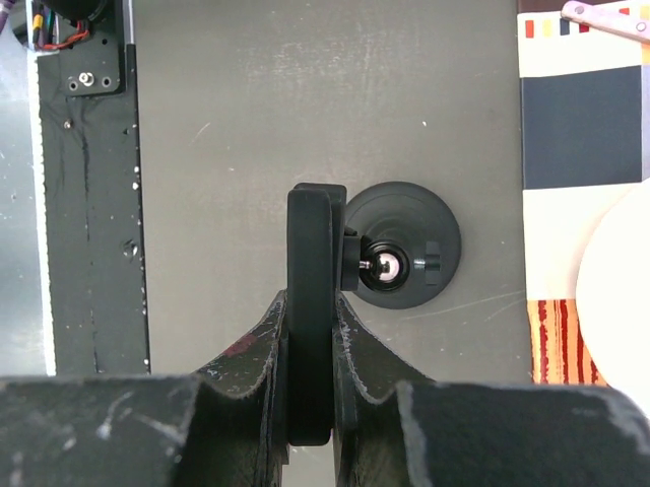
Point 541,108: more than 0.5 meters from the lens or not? No.
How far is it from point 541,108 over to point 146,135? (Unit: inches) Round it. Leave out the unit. 15
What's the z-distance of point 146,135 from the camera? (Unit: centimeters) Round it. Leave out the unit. 40
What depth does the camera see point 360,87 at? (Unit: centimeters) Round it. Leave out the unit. 36
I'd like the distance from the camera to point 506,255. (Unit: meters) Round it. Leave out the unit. 0.34
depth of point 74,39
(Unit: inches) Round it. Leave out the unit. 16
